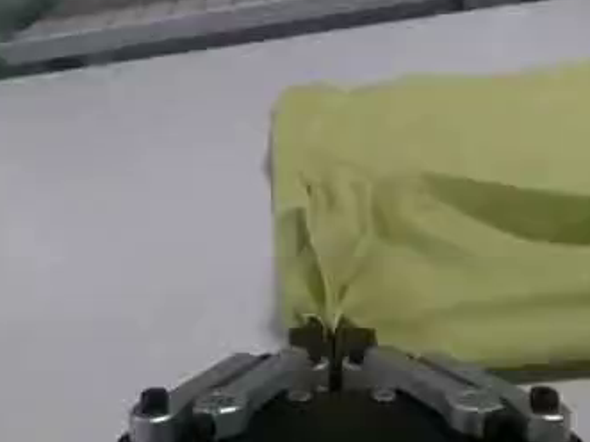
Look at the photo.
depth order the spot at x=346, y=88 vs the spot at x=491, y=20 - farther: spot at x=491, y=20
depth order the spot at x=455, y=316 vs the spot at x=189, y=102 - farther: spot at x=189, y=102
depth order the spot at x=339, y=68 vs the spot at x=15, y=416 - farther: spot at x=339, y=68
